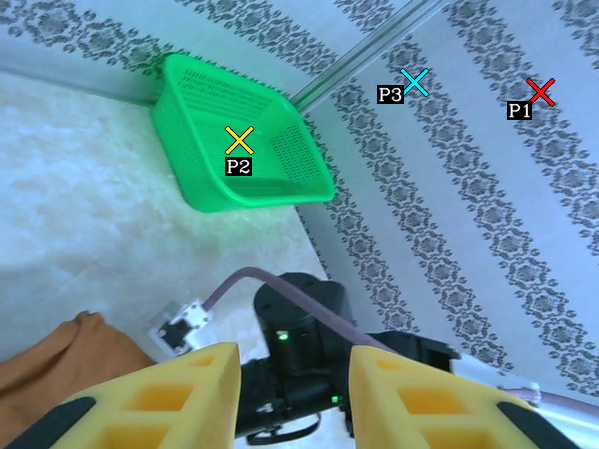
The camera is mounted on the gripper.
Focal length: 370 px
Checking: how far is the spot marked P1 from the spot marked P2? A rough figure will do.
roughly 558 mm

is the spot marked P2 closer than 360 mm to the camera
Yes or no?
No.

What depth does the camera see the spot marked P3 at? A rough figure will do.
Around 739 mm.

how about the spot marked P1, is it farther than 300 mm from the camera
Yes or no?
Yes.

